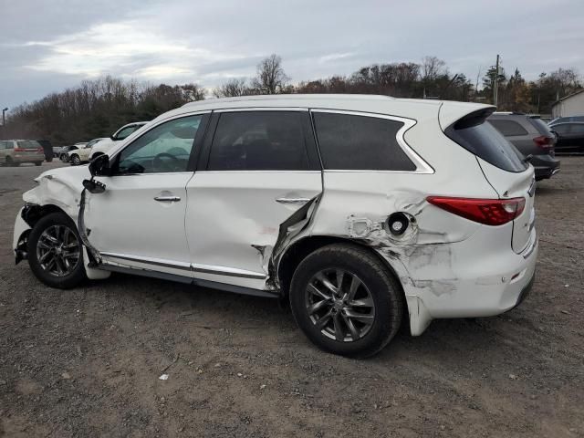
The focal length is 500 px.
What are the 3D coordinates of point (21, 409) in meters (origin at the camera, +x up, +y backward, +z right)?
(-1.10, -2.91, -1.57)

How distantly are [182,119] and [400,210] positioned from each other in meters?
2.01

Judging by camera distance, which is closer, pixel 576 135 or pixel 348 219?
pixel 348 219

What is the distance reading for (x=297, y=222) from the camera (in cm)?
337

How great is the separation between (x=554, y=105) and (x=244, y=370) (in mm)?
86655

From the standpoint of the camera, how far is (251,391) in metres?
3.06

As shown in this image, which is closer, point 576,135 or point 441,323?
point 441,323

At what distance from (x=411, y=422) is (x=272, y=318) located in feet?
5.44

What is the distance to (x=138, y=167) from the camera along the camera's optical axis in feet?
13.9

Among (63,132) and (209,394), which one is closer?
(209,394)

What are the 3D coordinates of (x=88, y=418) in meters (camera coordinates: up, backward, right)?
(-1.12, -2.80, -1.14)

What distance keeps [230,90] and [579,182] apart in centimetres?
6441

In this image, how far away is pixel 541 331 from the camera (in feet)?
12.5

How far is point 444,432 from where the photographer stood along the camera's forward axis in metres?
2.64

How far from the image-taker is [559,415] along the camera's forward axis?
2.76 m

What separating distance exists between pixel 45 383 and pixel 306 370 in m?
1.66

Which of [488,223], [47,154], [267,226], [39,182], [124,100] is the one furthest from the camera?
[124,100]

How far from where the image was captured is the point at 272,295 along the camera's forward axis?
3.62 metres

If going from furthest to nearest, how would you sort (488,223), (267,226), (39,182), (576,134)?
(576,134), (39,182), (267,226), (488,223)

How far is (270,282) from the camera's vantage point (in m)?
3.57

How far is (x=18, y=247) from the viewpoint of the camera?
5.01 metres

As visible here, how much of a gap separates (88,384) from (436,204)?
7.92 ft

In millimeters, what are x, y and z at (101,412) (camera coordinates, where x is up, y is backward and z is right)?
(-1104, -2854, -1084)
